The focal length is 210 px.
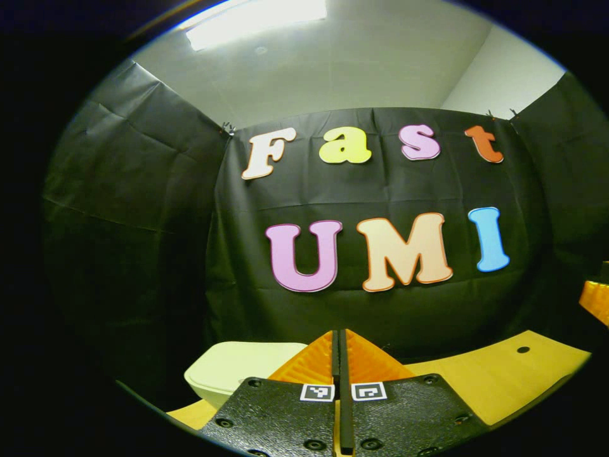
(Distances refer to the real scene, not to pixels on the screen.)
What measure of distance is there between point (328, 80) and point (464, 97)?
4.359 feet

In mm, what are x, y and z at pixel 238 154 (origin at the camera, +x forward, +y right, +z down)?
(973, -369, -442)

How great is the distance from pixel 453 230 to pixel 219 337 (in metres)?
1.177

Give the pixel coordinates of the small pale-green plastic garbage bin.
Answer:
(231, 374)

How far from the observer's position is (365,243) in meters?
0.680

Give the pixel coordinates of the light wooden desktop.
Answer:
(491, 381)

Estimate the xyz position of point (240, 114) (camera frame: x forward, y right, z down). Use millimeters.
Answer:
(1985, -840, -1538)

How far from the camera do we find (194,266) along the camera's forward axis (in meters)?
0.793

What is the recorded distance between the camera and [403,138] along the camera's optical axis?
2.380ft

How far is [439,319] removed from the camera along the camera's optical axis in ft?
1.774

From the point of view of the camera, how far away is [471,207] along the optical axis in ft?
1.851

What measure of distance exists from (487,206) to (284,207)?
32.75 inches

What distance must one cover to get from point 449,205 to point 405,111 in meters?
0.600

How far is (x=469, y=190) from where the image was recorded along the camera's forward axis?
578 millimetres

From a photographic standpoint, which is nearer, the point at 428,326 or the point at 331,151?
the point at 428,326

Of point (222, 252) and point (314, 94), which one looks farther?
point (314, 94)

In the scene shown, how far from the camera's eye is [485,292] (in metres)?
0.483

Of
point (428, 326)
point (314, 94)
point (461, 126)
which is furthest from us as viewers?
point (314, 94)

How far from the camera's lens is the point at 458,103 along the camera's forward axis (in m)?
1.119
